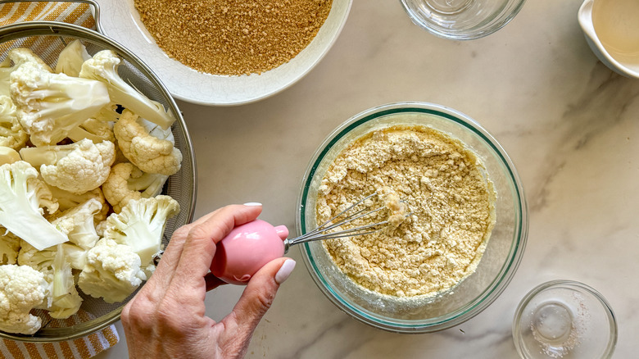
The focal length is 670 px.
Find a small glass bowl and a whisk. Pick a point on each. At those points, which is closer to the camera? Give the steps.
Small glass bowl: pixel (489, 262), depth ≈ 51.1 cm
Whisk: pixel (278, 243), depth ≈ 43.9 cm
Compare the depths: 43.9 < 51.1
Closer to the camera: whisk
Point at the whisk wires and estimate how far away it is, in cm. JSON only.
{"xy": [346, 220], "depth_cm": 49.6}
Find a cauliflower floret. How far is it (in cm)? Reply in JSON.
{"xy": [53, 102], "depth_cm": 45.2}
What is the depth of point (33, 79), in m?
0.442
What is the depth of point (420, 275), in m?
0.502
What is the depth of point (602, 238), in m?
0.537
